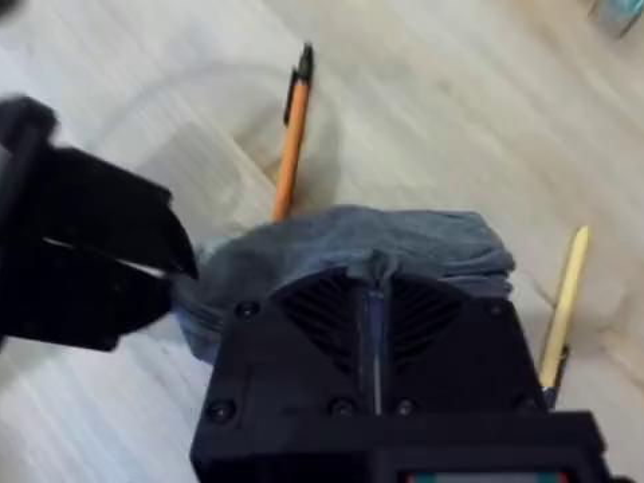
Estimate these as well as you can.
the spot at pixel (169,153) distance to camera: 392 mm
the spot at pixel (176,458) depth: 358 mm
the spot at pixel (580,404) observed depth: 320 mm
straight-line distance the spot at pixel (7,248) to the spot at pixel (515,58): 344 mm
viewer distance to the spot at pixel (78,199): 225 mm
